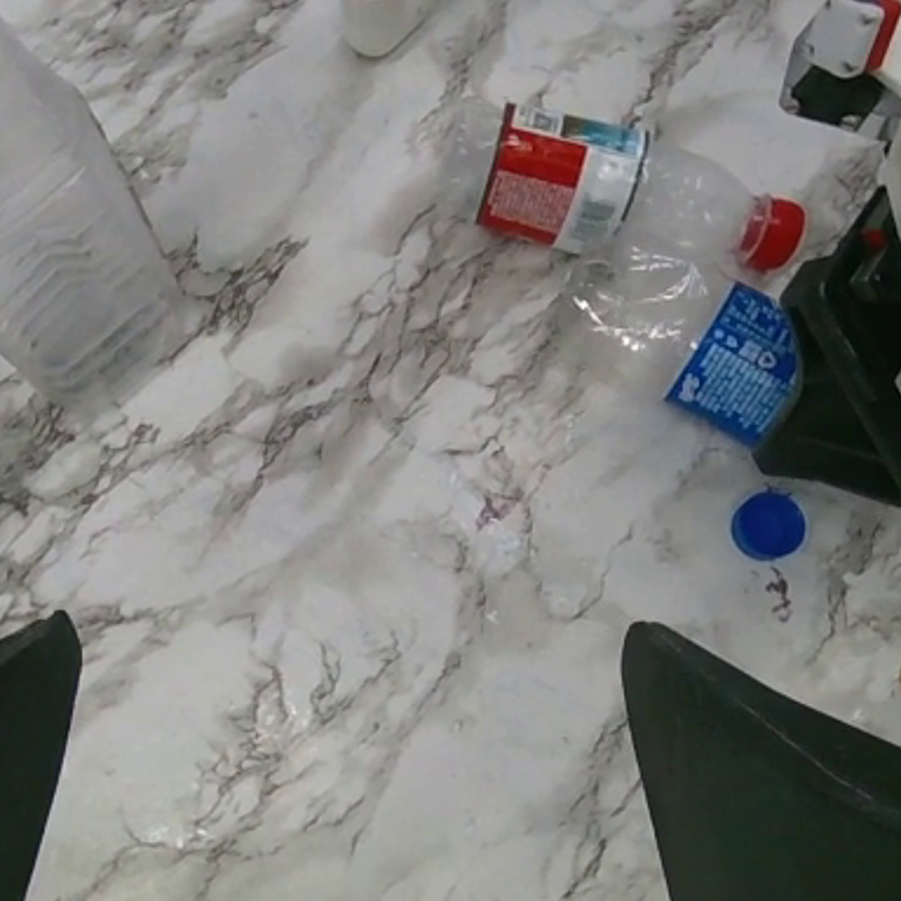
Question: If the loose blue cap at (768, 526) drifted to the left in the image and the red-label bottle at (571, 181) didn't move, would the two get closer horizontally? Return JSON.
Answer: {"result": "yes"}

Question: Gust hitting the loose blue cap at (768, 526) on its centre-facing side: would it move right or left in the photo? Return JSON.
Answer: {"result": "right"}

